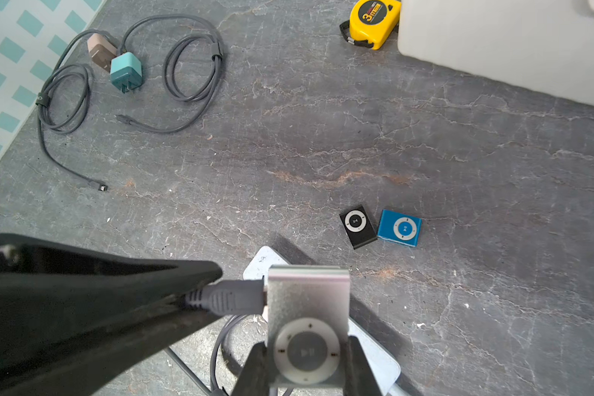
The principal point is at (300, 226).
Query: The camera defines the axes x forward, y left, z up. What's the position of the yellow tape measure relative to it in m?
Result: (0.313, -0.089, 0.225)
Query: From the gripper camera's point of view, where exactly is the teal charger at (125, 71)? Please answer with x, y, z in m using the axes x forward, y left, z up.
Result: (0.401, 0.276, 0.218)
